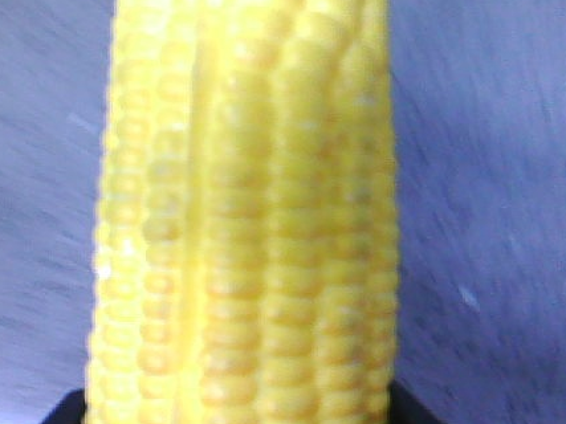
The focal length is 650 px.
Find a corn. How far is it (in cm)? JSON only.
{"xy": [244, 334], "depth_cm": 8.0}
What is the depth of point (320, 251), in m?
0.083
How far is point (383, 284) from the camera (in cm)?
9.0
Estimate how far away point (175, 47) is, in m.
0.084
